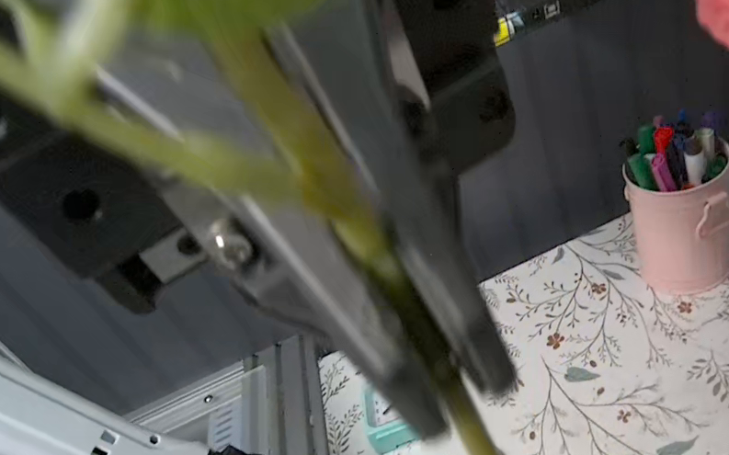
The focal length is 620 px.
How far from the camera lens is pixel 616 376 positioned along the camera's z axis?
1.685 feet

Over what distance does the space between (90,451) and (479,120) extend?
1.136 feet

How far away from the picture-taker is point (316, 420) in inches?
25.04

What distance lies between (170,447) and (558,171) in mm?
490

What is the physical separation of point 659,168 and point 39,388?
0.464m

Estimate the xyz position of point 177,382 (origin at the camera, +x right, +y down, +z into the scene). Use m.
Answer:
(-0.209, 0.173, 0.766)

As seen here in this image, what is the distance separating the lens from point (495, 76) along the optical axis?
12.3 centimetres

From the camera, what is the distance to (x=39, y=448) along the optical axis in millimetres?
377

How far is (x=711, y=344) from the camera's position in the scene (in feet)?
1.623

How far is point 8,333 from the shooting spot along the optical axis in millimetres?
710

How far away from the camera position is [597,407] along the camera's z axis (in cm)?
49.9

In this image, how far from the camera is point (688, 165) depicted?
49.1 cm

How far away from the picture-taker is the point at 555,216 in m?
0.727

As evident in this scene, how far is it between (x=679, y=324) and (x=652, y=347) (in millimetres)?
35

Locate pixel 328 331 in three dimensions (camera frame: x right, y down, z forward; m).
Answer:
(-0.005, 0.016, 0.101)

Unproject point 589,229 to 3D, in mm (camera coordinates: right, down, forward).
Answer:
(285, 2, 742)
